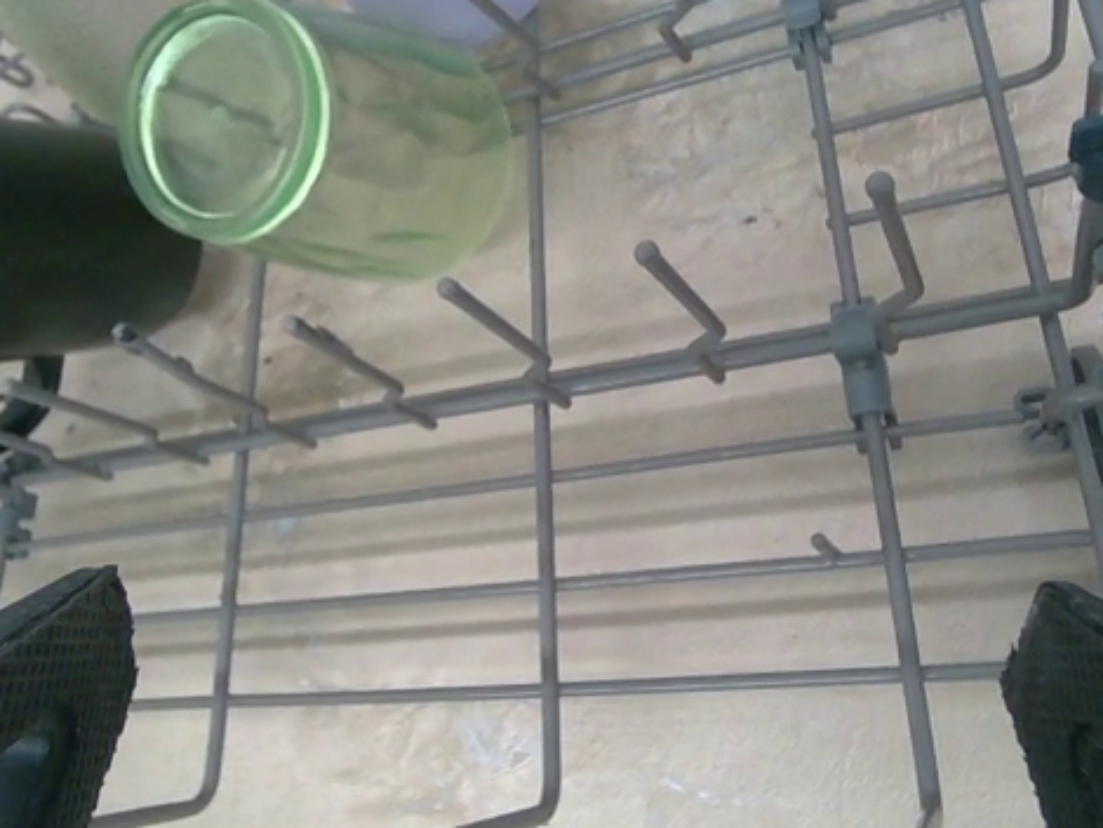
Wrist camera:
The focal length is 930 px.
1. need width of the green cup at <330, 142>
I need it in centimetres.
6.6 cm
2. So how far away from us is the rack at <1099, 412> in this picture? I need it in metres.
0.208 m
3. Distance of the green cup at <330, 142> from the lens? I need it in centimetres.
22.5 cm
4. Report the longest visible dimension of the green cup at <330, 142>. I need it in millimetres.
111 mm
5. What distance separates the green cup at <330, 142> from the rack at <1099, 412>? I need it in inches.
7.5 in
